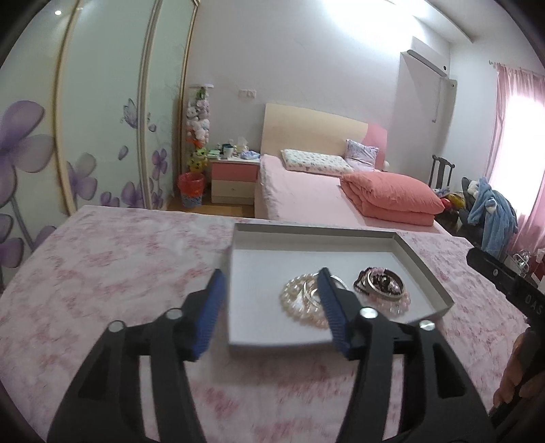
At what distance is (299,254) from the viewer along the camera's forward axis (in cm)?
33.6

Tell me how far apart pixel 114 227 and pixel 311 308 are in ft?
1.24

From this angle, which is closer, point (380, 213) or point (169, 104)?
point (380, 213)

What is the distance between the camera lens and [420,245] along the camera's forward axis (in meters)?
0.42

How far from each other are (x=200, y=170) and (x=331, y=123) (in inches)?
57.07

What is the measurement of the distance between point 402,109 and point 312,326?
112.08 inches

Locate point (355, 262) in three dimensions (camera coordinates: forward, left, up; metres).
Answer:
(0.334, -0.143, -0.068)

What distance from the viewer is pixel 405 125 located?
6.847 ft

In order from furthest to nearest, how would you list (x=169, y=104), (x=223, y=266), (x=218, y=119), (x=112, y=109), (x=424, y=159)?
1. (x=424, y=159)
2. (x=218, y=119)
3. (x=169, y=104)
4. (x=112, y=109)
5. (x=223, y=266)

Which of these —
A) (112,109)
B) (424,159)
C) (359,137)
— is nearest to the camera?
(112,109)

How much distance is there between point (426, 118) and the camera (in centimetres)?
203.3

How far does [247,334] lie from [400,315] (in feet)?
0.70

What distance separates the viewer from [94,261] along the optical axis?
23.9 centimetres

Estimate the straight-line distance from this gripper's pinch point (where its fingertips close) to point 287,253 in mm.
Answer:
208

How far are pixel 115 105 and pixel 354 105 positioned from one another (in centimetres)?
224.9

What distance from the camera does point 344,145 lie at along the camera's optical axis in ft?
6.96

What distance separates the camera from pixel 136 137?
1.13 metres

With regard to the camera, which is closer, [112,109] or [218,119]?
[112,109]

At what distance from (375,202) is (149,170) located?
1.61m

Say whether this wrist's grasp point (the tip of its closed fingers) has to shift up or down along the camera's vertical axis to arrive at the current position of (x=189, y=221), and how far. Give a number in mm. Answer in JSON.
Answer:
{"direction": "up", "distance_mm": 37}

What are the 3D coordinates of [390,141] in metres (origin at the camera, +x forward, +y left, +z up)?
(2.193, -1.504, 1.016)

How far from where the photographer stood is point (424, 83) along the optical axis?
69.90 inches

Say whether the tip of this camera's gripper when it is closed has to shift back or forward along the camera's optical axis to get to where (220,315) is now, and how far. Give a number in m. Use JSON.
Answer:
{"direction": "forward", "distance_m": 0.090}

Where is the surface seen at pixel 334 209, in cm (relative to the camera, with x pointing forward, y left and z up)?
(124.9, -38.5, 7.8)

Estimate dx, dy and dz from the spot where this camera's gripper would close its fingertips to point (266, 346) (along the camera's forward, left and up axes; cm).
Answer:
(3.2, 0.4, -7.6)

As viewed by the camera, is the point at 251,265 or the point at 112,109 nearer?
the point at 251,265

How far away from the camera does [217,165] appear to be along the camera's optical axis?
1.86 metres
